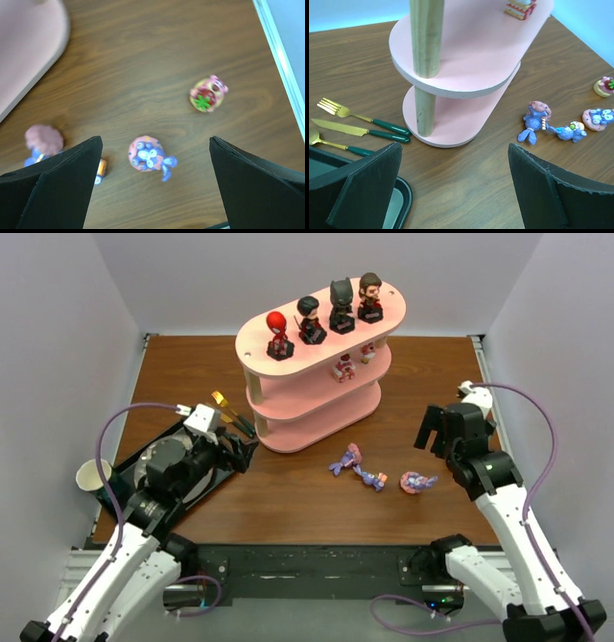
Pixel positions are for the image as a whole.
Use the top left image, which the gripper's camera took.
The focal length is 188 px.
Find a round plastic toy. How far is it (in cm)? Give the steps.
Location: (206, 94)
Edge pixels: (196, 82), (219, 105)
Span in the image = √((219 − 196)² + (105 − 82)²) = 33 px
Actual span ≈ 5.3 cm
Depth = focal length × actual span ÷ span in the image = 188 × 5.3 ÷ 33 = 30.2 cm
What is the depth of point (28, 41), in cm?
32.5
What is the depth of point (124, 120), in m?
0.342
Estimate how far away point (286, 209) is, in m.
0.062
